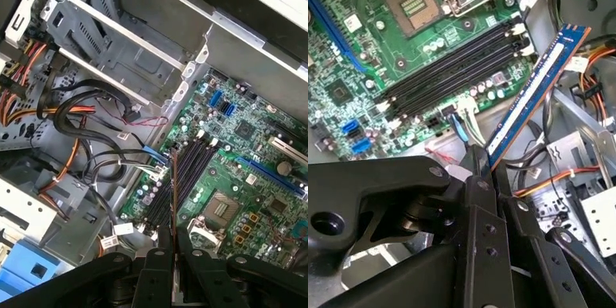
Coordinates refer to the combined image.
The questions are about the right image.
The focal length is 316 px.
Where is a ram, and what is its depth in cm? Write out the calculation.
Position in the image: (533, 87)
Edge pixels: (488, 158), (576, 26)
Size in the image = sqrt((576 - 488)^2 + (158 - 26)^2) = 159 px
Real size: about 7.0 cm
Depth = focal length * real size / size in the image = 316 * 7.0 / 159 = 13.9 cm
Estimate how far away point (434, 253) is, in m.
0.082
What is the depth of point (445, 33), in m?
0.301
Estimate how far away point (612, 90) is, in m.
0.302
